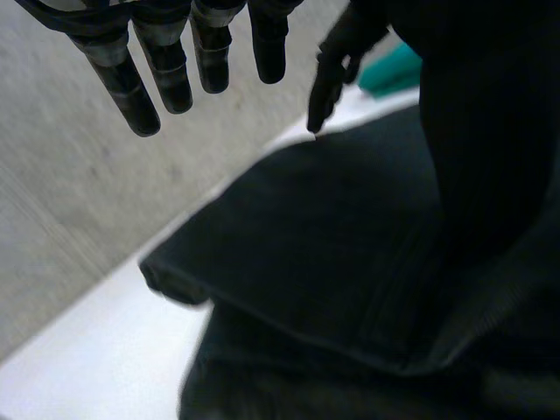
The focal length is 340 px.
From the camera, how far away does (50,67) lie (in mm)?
529

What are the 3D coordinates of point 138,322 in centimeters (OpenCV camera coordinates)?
(-14.5, 11.2, 34.8)

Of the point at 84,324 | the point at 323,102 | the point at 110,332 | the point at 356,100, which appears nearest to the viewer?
the point at 323,102

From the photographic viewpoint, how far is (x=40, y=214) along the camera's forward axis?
52.2cm

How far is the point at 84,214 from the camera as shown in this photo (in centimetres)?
55.7

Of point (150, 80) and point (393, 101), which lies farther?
point (150, 80)

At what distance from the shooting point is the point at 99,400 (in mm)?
270

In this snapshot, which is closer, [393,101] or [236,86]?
[393,101]

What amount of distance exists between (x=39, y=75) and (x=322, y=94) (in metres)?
0.524

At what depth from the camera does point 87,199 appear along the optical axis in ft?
1.837

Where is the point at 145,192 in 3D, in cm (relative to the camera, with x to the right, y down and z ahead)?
(-24.2, -3.6, 61.4)

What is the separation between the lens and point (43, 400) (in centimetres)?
32.1

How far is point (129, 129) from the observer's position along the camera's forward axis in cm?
59.8

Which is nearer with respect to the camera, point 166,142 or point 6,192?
point 6,192

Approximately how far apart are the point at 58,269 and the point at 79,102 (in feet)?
0.881

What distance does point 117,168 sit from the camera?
0.587 metres

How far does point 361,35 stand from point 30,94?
543 millimetres

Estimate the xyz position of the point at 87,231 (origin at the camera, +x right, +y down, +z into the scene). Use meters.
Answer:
(-0.317, 0.030, 0.559)

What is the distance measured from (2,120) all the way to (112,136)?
0.482 feet

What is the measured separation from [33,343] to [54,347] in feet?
0.332

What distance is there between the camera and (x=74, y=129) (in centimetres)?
54.9

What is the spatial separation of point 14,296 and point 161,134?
34.4 cm

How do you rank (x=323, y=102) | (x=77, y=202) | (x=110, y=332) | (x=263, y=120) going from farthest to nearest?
(x=263, y=120), (x=77, y=202), (x=110, y=332), (x=323, y=102)
